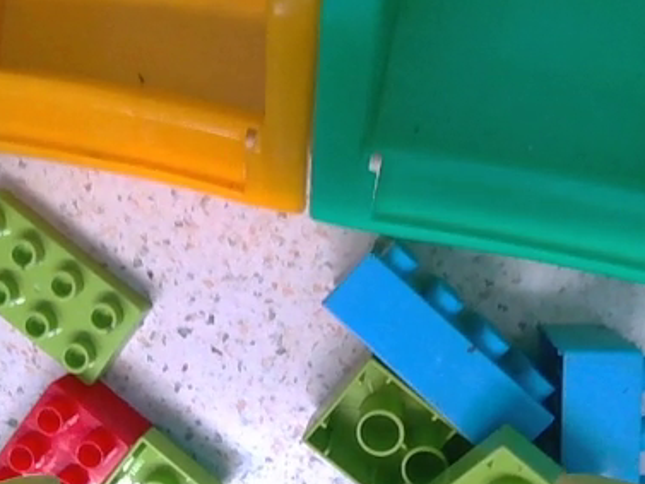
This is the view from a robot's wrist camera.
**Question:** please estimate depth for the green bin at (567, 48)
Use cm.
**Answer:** Roughly 19.1 centimetres.

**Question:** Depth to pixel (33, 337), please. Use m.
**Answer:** About 0.204 metres.

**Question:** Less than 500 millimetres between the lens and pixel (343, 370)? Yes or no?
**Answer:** yes

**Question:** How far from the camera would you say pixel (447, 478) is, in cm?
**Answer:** The camera is 16.7 centimetres from pixel (447, 478).

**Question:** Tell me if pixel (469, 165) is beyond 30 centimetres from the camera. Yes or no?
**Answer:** no

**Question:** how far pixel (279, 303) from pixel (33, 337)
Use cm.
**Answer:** Best guess: 7.8 centimetres.

